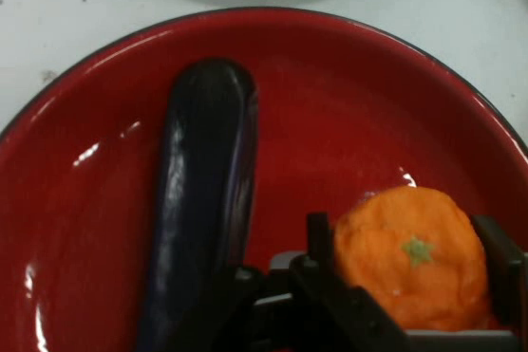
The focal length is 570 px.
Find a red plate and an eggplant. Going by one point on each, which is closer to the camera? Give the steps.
Red plate: at (364, 114), depth ≈ 28.2 cm
Eggplant: at (210, 140), depth ≈ 24.4 cm
Depths: 24.4 < 28.2
Closer to the camera: eggplant
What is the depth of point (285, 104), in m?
0.28
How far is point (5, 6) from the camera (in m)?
0.31
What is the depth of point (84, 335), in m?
0.24
